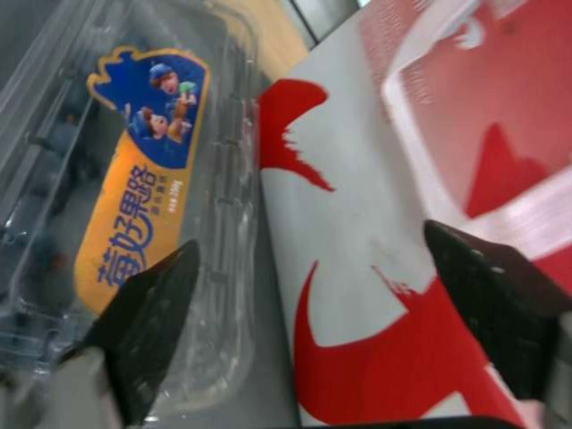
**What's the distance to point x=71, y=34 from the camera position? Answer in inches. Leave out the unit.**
6.7

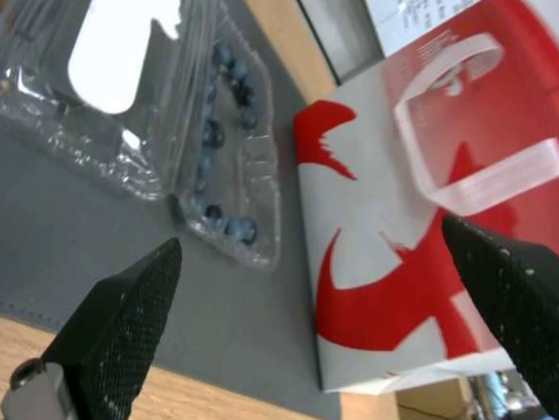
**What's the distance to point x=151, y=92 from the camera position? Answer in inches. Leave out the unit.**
8.8

